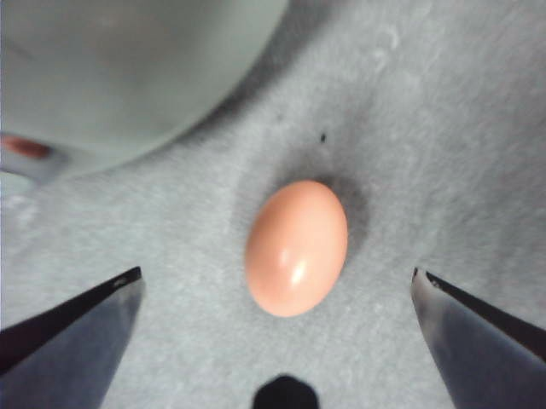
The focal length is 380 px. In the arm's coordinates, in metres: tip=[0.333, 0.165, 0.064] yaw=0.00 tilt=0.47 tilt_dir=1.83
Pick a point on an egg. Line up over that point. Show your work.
Egg: pixel (298, 245)
Going straight down, the gripper lands at: (287, 270)
Offset right in the picture ≈ 0.005 m
Offset up in the picture ≈ 0.010 m
Picture right, in the arm's axes = (cos(yaw), sin(yaw)) = (cos(0.00), sin(0.00)) = (1.000, 0.000)
Picture up, in the arm's axes = (-sin(yaw), cos(yaw)) = (0.000, 1.000)
Move = offset right × picture right + offset up × picture up = 0.005 × (1.000, 0.000) + 0.010 × (0.000, 1.000) = (0.005, 0.010) m
Target = tip + move = (0.333, 0.165) + (0.005, 0.010) = (0.338, 0.175) m
Length of the move = √(0.005² + 0.010²) = 0.011 m
Already lined up (within 0.02 m)? 0.011 < 0.02, so yes
